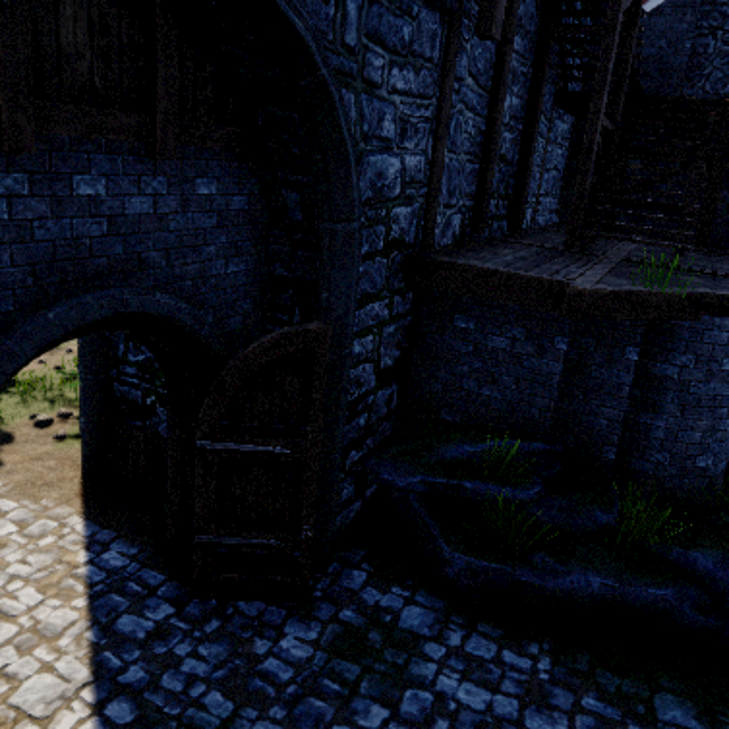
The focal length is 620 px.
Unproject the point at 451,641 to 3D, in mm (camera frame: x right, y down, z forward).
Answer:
(1005, 3089, 7084)

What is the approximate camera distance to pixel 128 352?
356 inches

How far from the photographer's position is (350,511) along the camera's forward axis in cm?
905

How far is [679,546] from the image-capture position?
7.56 meters

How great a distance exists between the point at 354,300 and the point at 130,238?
2521mm

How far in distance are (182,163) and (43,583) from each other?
5.29 metres

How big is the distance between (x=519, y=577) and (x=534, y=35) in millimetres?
9849

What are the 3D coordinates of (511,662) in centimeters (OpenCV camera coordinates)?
(161, 319, 678)

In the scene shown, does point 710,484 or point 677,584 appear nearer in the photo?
point 677,584

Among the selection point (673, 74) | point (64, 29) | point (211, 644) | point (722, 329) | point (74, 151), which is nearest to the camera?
point (64, 29)

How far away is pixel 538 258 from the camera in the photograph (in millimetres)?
9717

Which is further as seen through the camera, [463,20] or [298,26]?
[463,20]

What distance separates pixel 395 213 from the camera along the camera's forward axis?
800 cm

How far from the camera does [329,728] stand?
241 inches

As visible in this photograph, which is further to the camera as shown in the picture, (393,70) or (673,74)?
(673,74)

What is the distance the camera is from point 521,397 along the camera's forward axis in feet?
29.3

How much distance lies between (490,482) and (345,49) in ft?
17.7

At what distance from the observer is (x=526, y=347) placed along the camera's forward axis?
343 inches

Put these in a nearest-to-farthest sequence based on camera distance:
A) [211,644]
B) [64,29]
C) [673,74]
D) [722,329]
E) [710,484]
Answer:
[64,29], [211,644], [722,329], [710,484], [673,74]

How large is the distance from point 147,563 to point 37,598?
1.25m

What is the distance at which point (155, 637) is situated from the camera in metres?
7.05

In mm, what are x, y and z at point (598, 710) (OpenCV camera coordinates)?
(2320, 3381, 6149)

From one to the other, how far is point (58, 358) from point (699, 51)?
17458mm
